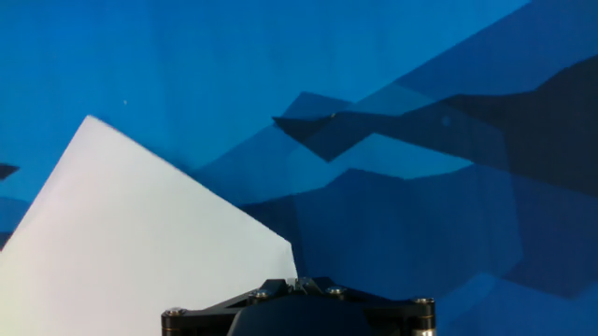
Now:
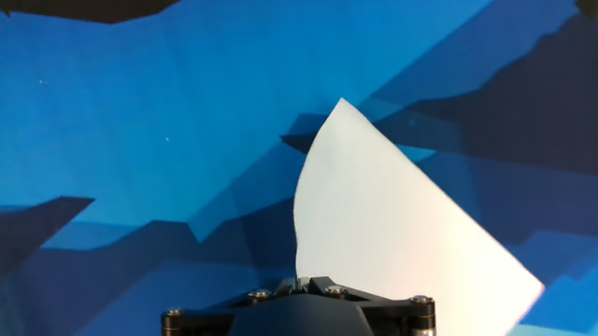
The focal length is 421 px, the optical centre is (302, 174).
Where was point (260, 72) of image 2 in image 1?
[260, 34]
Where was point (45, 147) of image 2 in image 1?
out of view
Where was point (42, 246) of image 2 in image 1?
out of view
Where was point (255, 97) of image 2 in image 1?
[250, 64]
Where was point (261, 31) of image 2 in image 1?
out of view
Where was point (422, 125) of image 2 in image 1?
[457, 128]
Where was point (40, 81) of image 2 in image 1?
out of view
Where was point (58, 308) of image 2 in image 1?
out of view
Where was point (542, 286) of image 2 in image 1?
out of view
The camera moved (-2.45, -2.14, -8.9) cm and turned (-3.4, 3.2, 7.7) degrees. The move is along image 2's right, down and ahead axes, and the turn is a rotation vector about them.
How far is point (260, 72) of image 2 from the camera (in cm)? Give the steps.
In image 1: (260, 34)
Lens distortion: small
Corrected for the turn = (260, 34) rotated by (3.4, -3.2, -7.7) degrees = (214, 13)
Disparity in y = 13 - 72 = -59 px
Pixels from centre = 13 - 174 = -161 px
Depth = (focal length * move down - pixels from centre * move ahead) / disparity = (421 * (-2.14) - (-161) * (-8.9)) / (-59) = (-900.94 - 1432.9) / (-59) = -2333.84 / (-59) = 39.6 cm
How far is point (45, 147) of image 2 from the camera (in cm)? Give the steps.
In image 1: out of view, so can't triangulate
Depth ~ 38.8 cm
